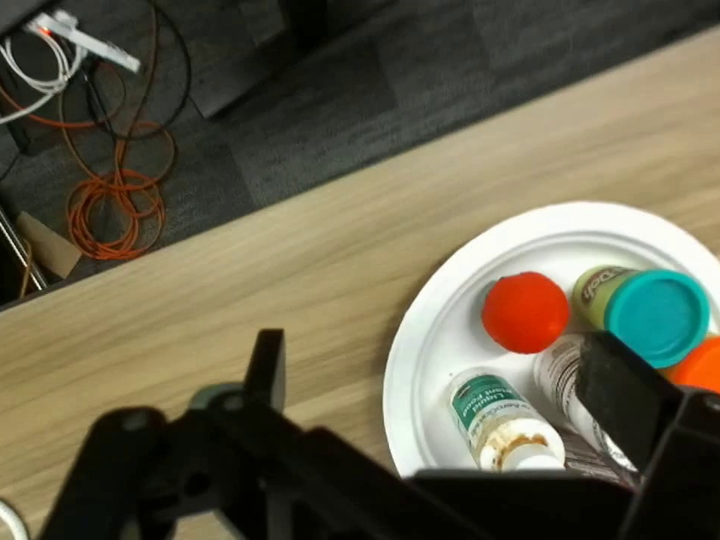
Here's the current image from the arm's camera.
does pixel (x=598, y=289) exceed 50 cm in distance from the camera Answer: nope
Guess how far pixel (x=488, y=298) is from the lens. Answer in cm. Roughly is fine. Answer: Around 30 cm.
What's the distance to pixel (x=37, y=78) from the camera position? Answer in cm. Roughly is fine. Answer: Close to 132 cm.
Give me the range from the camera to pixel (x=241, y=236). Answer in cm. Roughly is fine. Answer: It's about 32 cm away.
